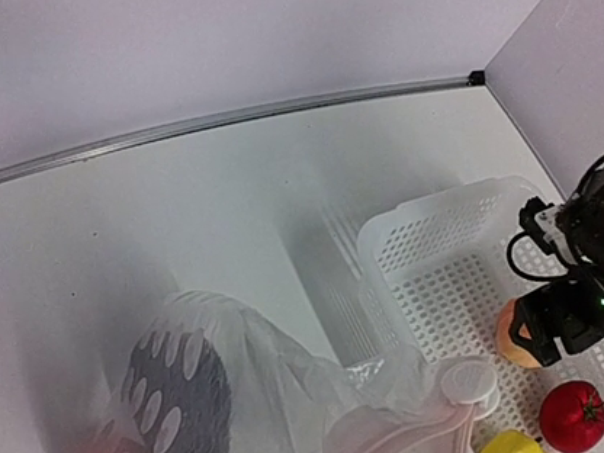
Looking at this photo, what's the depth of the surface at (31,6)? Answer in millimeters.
Depth: 340 mm.
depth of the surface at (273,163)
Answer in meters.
It's roughly 0.561 m from the lens.
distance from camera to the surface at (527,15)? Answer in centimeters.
About 68.9 cm.
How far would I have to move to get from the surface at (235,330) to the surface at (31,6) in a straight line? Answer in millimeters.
That's roughly 338 mm.
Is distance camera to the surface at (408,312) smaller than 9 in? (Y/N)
N
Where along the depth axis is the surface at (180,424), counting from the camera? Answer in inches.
Roughly 15.2 in.
